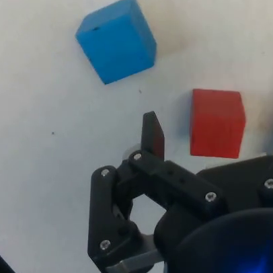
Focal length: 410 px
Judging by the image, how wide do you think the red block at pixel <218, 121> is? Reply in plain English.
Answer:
To grasp the red block at pixel <218, 121>, the gripper must open about 5.1 centimeters.
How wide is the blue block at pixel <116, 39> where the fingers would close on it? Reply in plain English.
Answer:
The real-world width of the blue block at pixel <116, 39> is close to 6.2 centimeters.
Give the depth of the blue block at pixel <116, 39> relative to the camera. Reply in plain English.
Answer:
Measured from the camera, the blue block at pixel <116, 39> is 33.4 centimeters away.
